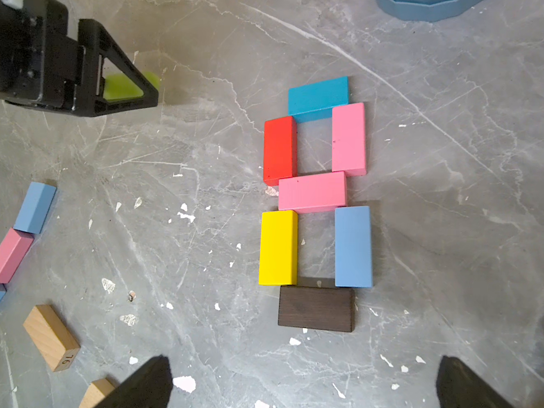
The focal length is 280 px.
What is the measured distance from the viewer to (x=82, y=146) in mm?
398

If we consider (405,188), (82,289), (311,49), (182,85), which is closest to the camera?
(405,188)

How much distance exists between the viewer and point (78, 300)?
1.065 feet

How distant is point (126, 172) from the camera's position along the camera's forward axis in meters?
0.352

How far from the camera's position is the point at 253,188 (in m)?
0.280

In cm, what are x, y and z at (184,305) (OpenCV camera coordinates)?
(-8.3, 9.1, 27.3)

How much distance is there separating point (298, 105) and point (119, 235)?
238 mm

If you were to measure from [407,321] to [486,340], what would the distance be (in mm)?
51

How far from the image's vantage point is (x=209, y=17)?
37.7 centimetres

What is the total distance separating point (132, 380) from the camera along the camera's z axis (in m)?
0.083

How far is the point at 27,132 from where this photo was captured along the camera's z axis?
454mm

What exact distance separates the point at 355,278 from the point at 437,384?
116 millimetres

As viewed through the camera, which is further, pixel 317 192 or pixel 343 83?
pixel 343 83

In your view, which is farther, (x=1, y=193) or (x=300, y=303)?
(x=1, y=193)

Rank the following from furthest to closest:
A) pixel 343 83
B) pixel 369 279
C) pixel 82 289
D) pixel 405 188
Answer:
pixel 82 289, pixel 343 83, pixel 405 188, pixel 369 279

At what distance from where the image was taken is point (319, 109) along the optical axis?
25.9 cm

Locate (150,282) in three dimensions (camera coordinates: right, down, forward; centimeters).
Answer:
(-12.2, 7.6, 29.4)

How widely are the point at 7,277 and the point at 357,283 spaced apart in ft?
1.395

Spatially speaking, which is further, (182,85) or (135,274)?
(182,85)

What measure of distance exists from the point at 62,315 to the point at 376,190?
1.174 feet

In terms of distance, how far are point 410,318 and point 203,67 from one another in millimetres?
340

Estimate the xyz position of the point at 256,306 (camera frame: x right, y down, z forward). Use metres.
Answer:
(-0.012, 0.084, 0.245)

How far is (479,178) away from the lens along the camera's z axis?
0.203 m
